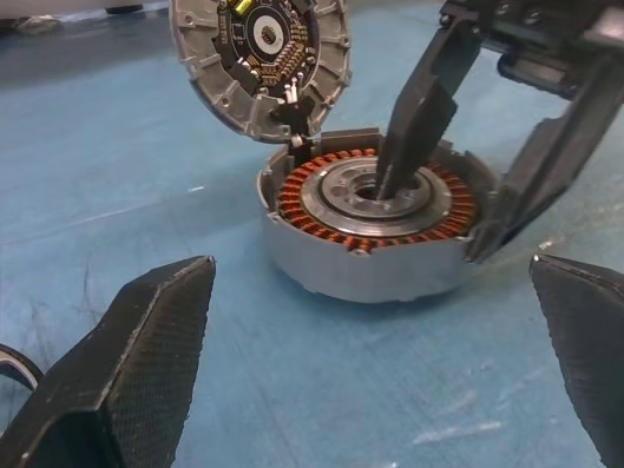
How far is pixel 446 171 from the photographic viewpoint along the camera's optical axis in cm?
20.1

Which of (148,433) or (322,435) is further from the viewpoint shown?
(322,435)

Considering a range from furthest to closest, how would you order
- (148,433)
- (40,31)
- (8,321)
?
(40,31)
(8,321)
(148,433)

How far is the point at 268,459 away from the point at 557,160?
0.125m

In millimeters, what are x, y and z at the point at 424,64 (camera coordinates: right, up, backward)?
(42, 64, -173)

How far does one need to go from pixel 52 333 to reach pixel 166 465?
12.7 centimetres

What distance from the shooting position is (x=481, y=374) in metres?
0.154

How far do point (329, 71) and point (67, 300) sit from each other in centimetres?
15.0

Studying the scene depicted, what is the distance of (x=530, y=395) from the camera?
0.481 feet

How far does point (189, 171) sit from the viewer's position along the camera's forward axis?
26.8 centimetres

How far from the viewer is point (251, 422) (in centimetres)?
14.2

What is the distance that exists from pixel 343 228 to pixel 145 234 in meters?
0.105

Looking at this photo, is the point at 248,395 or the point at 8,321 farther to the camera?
the point at 8,321

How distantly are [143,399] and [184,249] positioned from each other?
14.8 cm

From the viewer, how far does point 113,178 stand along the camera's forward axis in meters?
0.269

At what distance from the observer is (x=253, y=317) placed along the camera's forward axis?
0.175 metres

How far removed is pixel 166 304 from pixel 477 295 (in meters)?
0.139

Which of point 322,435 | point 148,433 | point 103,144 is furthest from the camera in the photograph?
point 103,144

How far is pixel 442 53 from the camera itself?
0.170m

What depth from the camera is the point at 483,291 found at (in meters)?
0.184

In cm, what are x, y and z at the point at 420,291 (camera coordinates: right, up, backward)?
(3.9, -2.1, -16.6)

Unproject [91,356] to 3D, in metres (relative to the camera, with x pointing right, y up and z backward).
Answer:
(-0.031, -0.017, -0.065)

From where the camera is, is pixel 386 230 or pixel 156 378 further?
pixel 386 230
